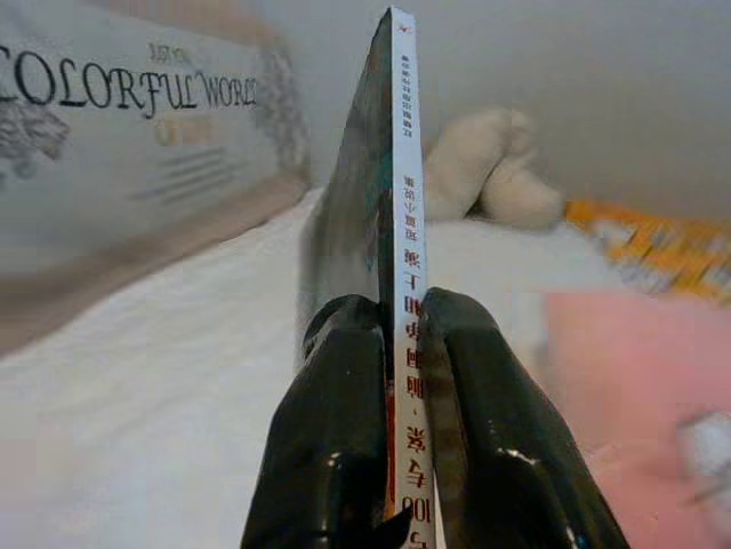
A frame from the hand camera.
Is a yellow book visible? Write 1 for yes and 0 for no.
0

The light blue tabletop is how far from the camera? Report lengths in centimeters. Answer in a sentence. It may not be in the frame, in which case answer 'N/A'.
N/A

